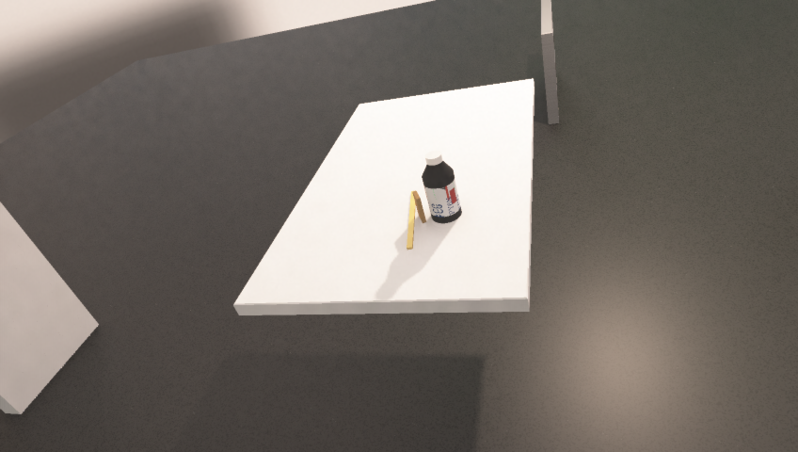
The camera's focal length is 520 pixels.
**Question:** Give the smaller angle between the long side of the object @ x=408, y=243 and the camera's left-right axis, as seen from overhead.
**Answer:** 86°.

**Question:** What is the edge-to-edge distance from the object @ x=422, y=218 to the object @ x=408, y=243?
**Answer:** 7 millimeters.

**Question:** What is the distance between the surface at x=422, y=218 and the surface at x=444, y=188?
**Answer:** 83 millimeters.

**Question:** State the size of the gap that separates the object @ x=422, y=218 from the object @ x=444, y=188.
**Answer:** 12 millimeters.

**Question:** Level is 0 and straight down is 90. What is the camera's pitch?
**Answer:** 34°.

